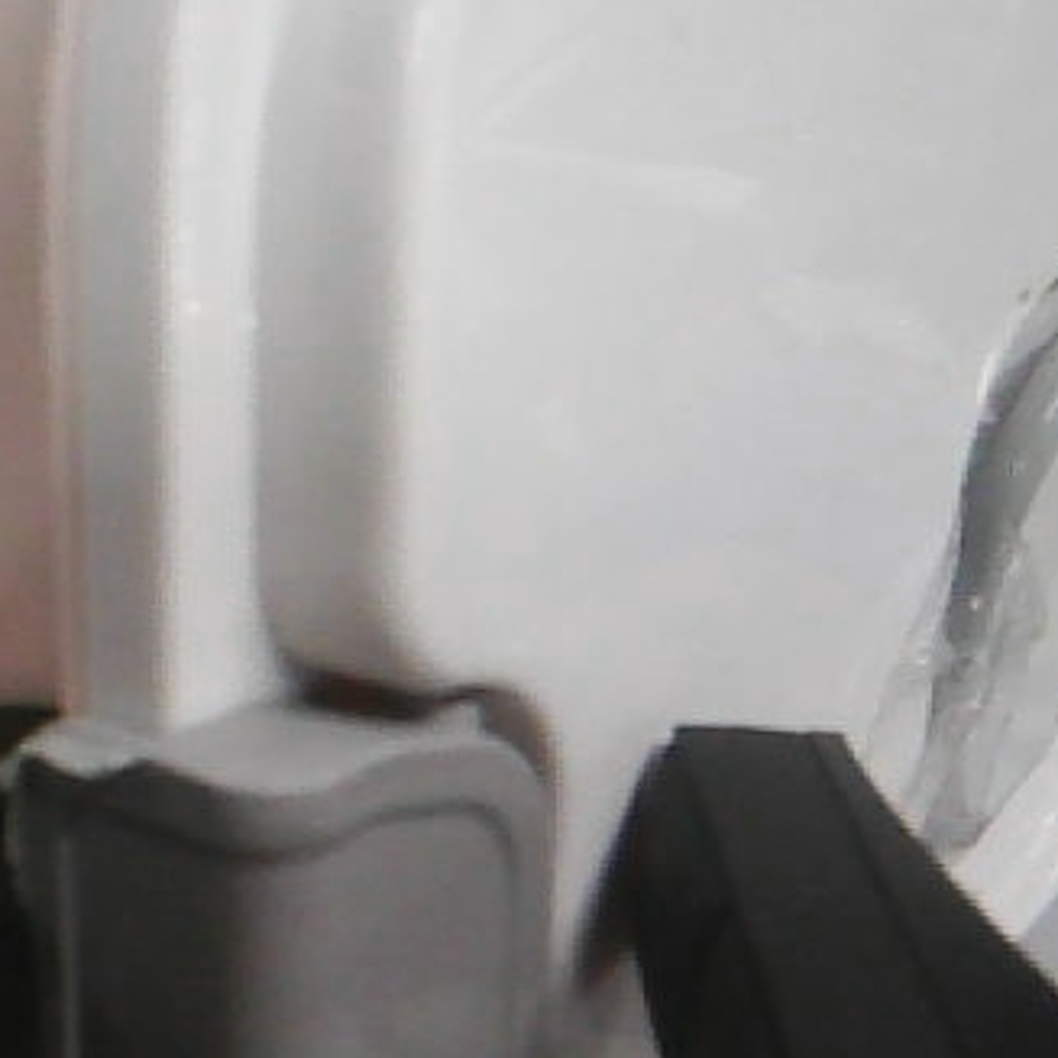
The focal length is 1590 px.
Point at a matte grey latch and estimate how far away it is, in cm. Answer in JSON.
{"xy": [270, 943], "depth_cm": 8.5}
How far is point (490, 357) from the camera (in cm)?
9.2
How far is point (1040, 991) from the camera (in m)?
0.082
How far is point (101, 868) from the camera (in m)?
0.088
